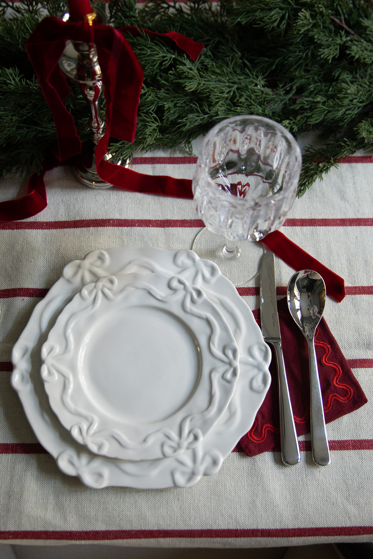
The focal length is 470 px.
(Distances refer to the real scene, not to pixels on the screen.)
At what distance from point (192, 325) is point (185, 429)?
0.12 metres

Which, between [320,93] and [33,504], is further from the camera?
[320,93]

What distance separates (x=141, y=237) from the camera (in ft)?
2.14

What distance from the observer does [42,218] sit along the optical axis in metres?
0.66

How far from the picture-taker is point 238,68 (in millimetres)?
713

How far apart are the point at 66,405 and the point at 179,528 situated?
19 centimetres

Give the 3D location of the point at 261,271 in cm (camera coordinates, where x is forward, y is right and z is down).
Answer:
(63, 10, -1)

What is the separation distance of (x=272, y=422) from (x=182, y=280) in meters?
0.20

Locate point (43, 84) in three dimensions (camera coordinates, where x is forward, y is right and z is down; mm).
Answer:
(519, -159, -217)

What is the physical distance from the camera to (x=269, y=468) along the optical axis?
54 centimetres

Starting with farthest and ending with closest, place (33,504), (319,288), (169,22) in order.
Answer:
(169,22) → (319,288) → (33,504)

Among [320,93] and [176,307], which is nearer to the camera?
[176,307]

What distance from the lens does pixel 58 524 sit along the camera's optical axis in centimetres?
50

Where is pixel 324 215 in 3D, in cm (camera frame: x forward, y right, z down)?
(69, 20, -9)

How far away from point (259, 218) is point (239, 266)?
11cm

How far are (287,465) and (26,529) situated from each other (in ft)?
0.99

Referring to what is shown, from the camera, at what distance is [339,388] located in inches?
22.6

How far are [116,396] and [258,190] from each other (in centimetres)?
34

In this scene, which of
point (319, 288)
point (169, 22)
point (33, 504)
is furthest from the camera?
point (169, 22)

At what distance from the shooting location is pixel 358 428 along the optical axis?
563mm

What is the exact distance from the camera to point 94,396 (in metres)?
0.52

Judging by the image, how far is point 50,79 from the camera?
1.83 feet
